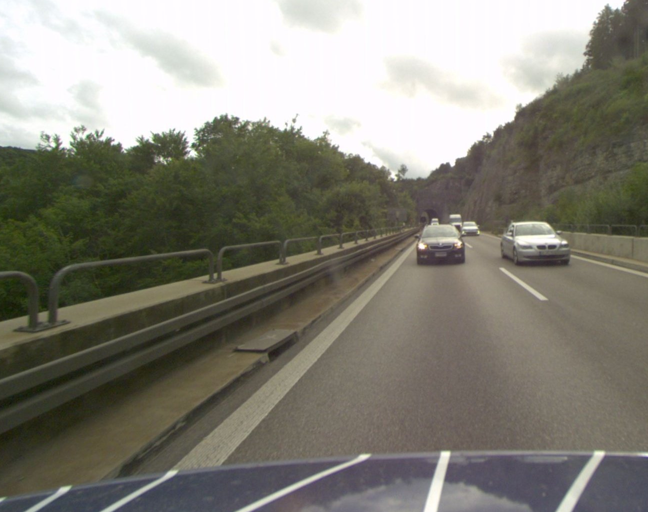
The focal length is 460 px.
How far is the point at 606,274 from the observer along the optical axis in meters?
11.4

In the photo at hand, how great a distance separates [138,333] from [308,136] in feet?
221

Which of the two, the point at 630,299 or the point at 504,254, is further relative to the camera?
the point at 504,254

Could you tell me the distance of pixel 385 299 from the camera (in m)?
9.92

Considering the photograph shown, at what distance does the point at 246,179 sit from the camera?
114 ft

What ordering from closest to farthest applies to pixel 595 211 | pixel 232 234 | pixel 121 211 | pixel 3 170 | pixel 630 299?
pixel 630 299, pixel 595 211, pixel 232 234, pixel 121 211, pixel 3 170

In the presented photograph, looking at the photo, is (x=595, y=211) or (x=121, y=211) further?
(x=121, y=211)

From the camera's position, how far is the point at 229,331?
5717 millimetres

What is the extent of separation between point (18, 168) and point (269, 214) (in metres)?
22.0

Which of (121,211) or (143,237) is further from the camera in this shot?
(121,211)

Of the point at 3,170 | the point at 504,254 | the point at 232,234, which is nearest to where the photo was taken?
the point at 504,254

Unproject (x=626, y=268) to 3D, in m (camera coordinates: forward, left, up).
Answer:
(11.87, -9.02, -0.45)

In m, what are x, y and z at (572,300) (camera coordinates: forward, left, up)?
(8.25, -4.96, -0.94)

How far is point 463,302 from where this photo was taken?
8945 millimetres

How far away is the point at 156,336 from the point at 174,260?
24633mm

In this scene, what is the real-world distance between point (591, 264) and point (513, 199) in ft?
204

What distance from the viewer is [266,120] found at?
59.4 m

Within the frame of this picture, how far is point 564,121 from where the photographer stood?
63249mm

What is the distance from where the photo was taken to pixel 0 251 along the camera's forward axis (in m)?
32.6

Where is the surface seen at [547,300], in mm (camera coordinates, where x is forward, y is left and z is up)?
(8397, -4470, -941)

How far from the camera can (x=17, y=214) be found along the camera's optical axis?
37808 millimetres

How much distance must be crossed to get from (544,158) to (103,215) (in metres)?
58.8

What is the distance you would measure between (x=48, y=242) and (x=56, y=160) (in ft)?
25.7
